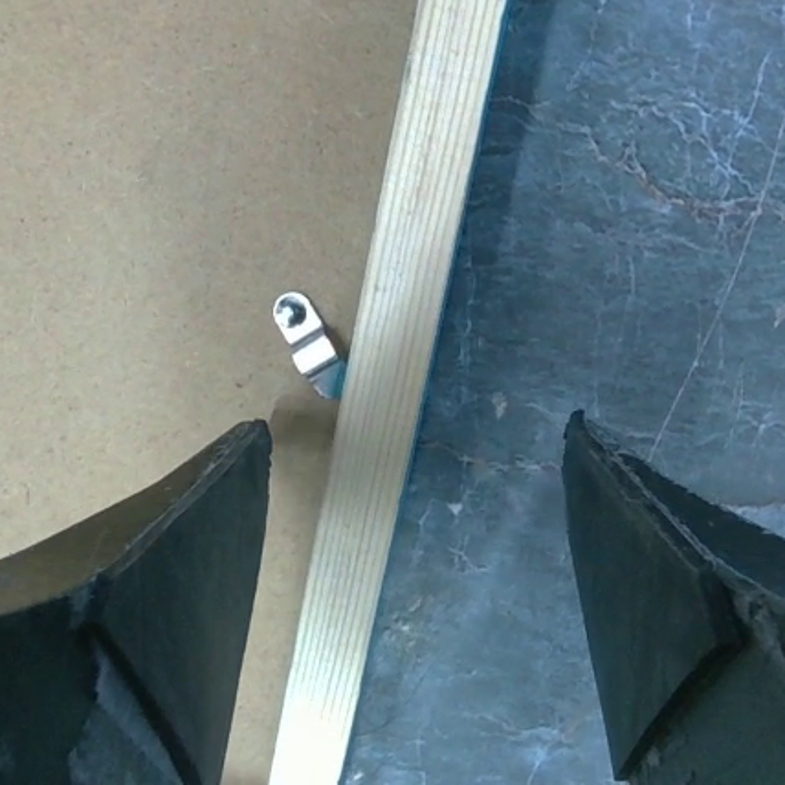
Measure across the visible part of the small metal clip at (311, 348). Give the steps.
Actual size ~ 2.3 cm
Edge pixels: (281, 296), (339, 396)
Size in the image = sqrt((339 - 281)**2 + (396 - 296)**2) = 116 px
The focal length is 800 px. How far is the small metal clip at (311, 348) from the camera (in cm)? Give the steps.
Distance from the camera = focal length * actual size / size in the image = 800 * 2.3 / 116 = 15.9 cm
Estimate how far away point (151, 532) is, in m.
0.09
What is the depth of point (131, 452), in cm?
16.9
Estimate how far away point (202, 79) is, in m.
0.15
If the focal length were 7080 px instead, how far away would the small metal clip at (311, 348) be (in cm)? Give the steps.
Distance from the camera = focal length * actual size / size in the image = 7080 * 2.3 / 116 = 140.4 cm
